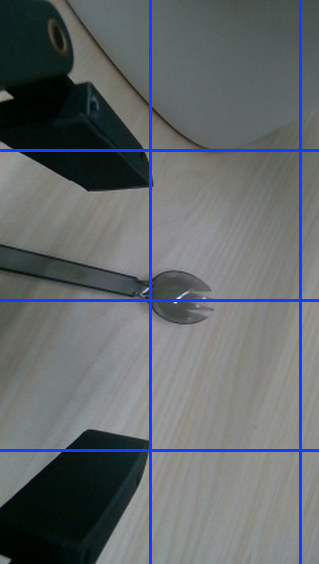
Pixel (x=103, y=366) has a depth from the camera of 15 centimeters.
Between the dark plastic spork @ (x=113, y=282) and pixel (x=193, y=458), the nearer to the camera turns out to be the dark plastic spork @ (x=113, y=282).
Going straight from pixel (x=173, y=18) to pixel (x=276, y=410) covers 25 centimeters.
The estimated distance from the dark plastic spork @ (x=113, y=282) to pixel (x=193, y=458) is 12 centimeters.
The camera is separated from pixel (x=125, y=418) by 16 centimeters.
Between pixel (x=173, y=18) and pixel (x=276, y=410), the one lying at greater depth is pixel (x=276, y=410).
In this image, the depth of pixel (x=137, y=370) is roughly 16 centimeters.
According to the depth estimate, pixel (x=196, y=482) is 18 centimeters from the camera.
